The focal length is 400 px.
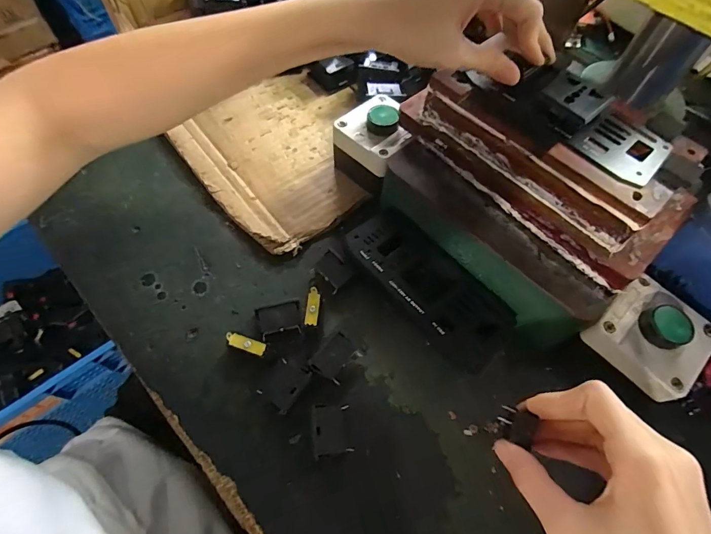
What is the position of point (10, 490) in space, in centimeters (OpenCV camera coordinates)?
(-17.9, 11.5, 20.5)

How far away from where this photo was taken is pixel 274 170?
1.282ft

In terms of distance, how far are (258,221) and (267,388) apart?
0.151 m

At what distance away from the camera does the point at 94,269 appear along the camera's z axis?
1.090ft

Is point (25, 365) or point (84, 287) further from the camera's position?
point (25, 365)

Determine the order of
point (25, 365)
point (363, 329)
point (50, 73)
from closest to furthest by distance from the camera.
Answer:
point (50, 73) → point (363, 329) → point (25, 365)

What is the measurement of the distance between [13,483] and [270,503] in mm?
140

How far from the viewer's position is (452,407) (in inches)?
11.67

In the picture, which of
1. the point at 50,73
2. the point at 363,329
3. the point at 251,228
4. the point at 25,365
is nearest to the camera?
the point at 50,73

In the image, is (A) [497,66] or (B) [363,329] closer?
(A) [497,66]

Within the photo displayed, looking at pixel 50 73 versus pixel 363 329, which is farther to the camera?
pixel 363 329

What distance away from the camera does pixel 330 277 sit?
0.339 meters

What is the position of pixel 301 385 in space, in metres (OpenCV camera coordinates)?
(-0.039, 0.086, 0.287)

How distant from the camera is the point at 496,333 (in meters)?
0.315

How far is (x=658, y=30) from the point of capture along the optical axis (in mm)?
329

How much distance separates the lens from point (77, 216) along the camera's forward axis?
1.154 ft

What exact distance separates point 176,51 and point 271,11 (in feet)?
0.212

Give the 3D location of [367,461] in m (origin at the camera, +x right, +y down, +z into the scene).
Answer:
(0.008, 0.134, 0.273)

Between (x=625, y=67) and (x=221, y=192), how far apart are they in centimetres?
38.7

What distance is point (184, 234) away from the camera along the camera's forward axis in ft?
1.159

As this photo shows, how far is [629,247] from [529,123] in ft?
0.356

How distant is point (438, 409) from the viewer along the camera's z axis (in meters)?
0.296

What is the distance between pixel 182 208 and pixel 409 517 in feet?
1.024
